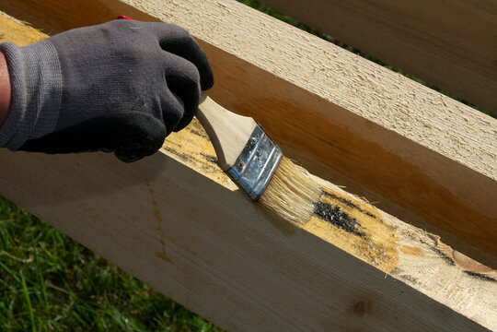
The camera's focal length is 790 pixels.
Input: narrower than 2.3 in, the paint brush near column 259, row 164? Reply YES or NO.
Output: YES
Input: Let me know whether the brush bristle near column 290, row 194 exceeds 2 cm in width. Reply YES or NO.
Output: YES
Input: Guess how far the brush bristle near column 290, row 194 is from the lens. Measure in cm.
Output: roughly 59.3 cm
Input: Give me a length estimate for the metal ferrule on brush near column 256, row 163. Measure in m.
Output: roughly 0.046 m
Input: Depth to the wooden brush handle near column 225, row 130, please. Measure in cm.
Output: roughly 58.3 cm
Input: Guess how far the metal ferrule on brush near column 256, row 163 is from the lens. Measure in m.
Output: roughly 0.585 m
